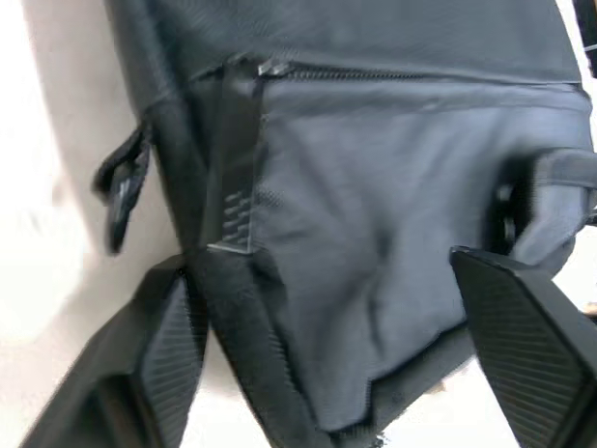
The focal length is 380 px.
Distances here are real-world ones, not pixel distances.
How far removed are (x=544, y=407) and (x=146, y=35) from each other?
4.26 inches

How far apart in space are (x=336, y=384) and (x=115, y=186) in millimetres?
78

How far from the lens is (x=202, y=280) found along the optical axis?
0.264 ft

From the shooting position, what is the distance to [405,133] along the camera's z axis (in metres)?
0.132

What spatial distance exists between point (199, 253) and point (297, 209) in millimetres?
31

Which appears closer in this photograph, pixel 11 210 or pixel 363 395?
pixel 11 210

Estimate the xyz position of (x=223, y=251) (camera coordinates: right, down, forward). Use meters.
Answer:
(-0.016, 0.006, 0.081)

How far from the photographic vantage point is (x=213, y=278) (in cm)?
8.1

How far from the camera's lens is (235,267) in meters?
0.082

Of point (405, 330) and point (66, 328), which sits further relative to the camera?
point (405, 330)

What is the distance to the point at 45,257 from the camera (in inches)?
3.38

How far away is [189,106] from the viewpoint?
8.3cm

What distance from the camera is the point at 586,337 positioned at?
6.2cm

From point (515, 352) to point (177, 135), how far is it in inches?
3.23

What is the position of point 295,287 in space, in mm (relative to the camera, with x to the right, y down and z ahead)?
(-1, 17, 101)

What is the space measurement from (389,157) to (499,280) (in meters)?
0.059

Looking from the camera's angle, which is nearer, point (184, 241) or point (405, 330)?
point (184, 241)

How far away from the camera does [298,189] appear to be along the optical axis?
4.01 inches

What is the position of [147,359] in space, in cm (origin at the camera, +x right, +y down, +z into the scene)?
(-2.5, 2.2, 6.2)

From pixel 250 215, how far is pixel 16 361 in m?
0.060

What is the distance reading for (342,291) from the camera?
113mm
